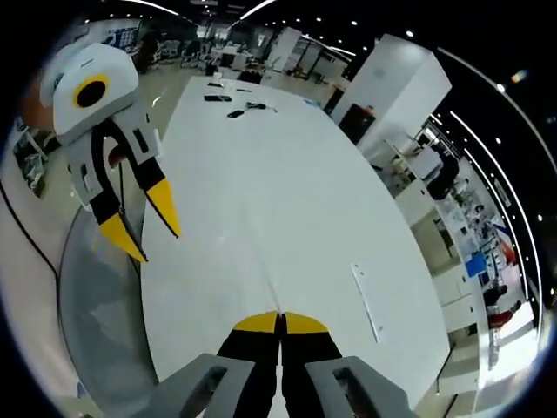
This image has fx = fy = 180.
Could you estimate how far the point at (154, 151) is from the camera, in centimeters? Looks like 11.8 cm.
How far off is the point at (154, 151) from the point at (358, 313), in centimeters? Straight line: 57.1 cm.
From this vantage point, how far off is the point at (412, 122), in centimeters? The depth is 201.5 cm.
